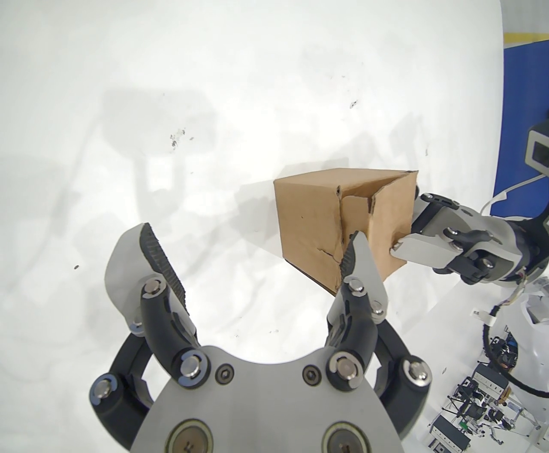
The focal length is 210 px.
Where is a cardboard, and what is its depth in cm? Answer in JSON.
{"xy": [321, 208], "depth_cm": 14.8}
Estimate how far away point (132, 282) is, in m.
0.076
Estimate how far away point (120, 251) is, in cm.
8.4
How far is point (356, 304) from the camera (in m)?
0.079
